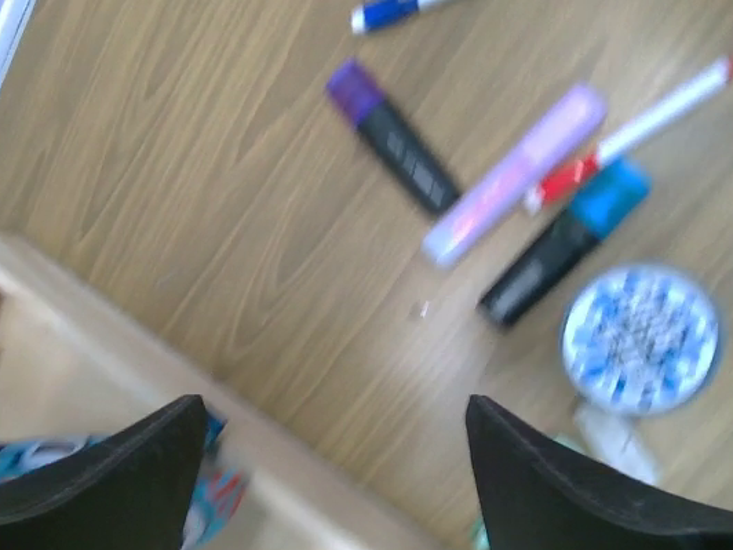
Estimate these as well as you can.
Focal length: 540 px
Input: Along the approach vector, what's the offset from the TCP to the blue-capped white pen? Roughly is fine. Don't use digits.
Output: Twenty-seven centimetres.
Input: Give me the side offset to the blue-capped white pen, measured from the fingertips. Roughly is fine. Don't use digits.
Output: Right one centimetre.
